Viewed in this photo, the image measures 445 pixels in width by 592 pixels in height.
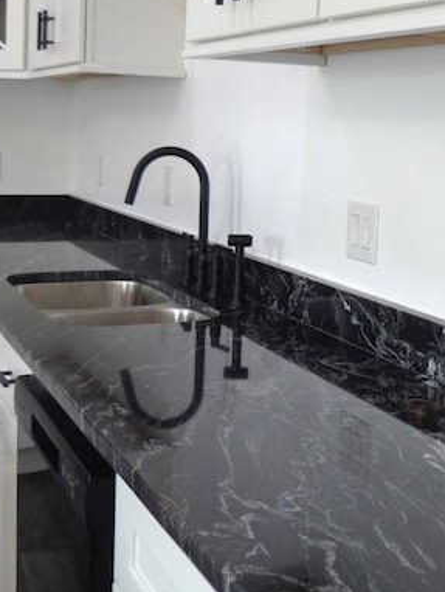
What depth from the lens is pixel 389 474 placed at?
1.13 m

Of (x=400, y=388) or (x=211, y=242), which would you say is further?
(x=211, y=242)

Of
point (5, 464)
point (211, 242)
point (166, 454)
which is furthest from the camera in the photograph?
point (211, 242)

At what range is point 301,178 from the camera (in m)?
2.01

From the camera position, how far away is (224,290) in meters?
2.28

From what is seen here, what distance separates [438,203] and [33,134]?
2.58m

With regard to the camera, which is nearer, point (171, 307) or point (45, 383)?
point (45, 383)

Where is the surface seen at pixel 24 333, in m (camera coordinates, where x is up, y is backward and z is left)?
(-0.07, -1.79, 0.36)

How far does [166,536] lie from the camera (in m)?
1.09

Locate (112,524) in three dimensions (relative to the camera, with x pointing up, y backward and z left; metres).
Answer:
(-0.29, -1.28, 0.14)

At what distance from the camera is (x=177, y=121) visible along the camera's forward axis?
2760mm

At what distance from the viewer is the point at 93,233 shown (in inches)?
141

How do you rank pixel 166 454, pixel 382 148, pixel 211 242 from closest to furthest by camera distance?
1. pixel 166 454
2. pixel 382 148
3. pixel 211 242

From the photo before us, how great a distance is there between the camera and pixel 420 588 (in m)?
0.86

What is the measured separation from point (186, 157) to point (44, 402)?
821 millimetres

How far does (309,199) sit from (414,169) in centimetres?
39

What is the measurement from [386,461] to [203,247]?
1.15 metres

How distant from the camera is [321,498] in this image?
1062 mm

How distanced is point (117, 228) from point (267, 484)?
229cm

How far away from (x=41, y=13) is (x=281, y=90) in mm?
1246

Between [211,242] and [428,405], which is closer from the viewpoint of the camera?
[428,405]

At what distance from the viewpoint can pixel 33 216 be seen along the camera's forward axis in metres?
3.87

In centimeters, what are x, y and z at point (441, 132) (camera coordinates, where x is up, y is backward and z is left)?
(27, -154, -37)
